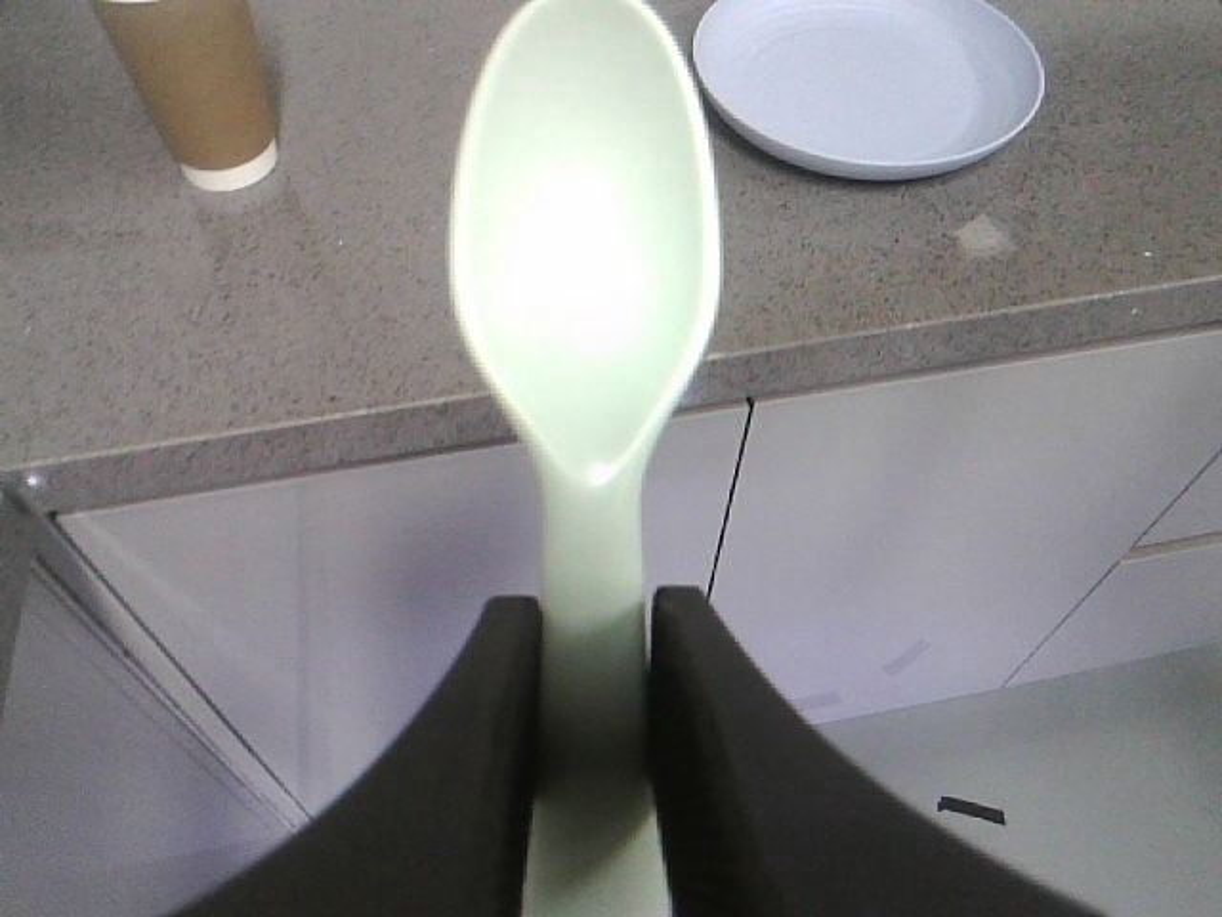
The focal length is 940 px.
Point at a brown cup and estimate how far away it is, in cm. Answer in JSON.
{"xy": [188, 52], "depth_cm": 49.1}
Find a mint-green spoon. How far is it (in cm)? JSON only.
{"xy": [583, 220], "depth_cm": 11.8}
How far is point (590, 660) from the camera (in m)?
0.108
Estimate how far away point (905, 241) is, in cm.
55.2
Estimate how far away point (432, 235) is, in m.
0.550
